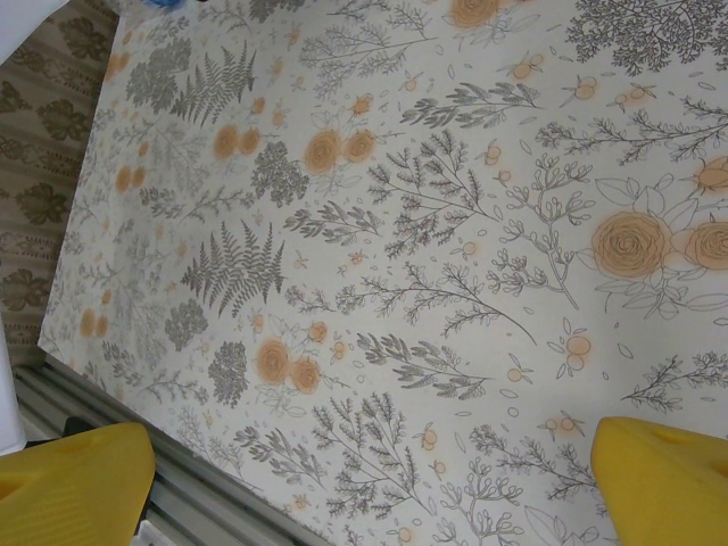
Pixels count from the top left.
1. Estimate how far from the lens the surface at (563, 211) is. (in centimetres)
Approx. 28 cm.
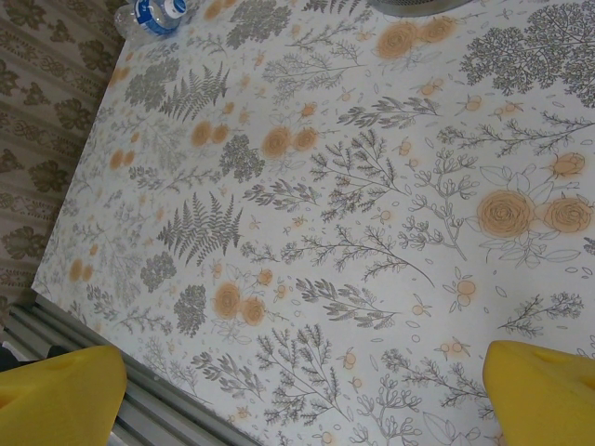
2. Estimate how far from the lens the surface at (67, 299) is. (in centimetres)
Approx. 61 cm.
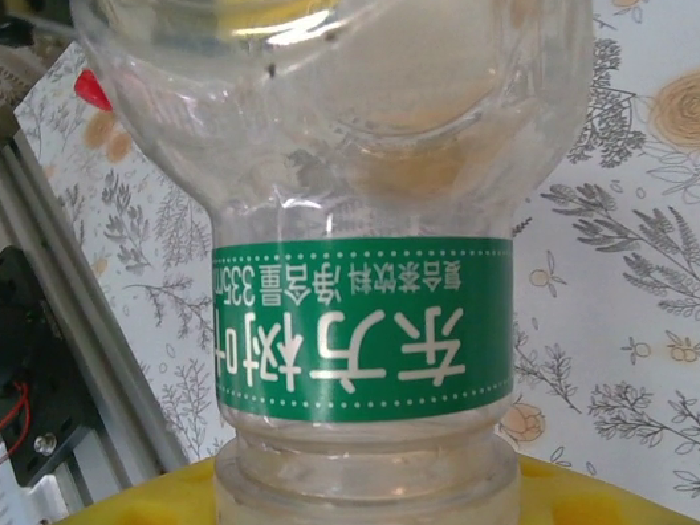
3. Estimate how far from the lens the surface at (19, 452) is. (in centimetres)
Approx. 34 cm.
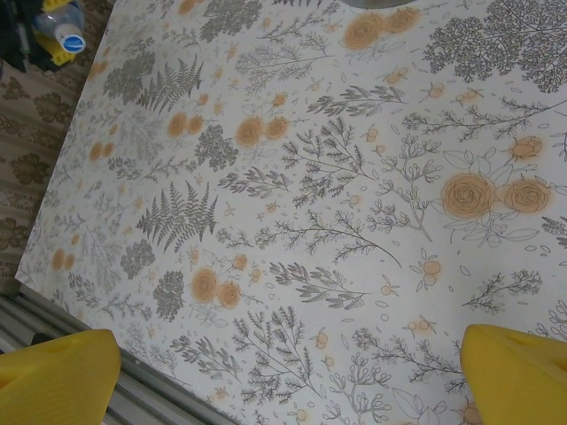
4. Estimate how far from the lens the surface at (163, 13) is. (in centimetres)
Approx. 63 cm.
